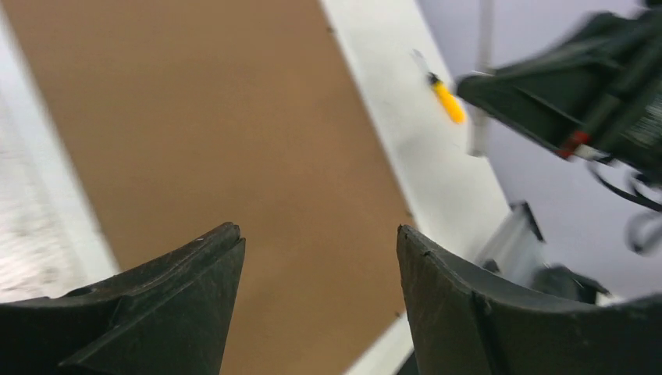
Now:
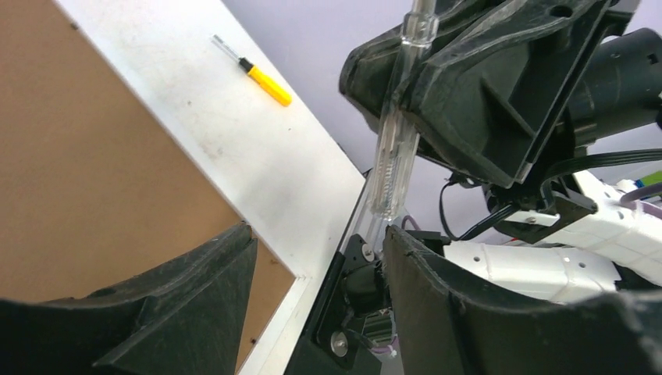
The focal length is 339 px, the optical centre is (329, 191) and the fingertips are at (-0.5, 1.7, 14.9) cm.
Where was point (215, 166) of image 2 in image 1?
[397, 163]
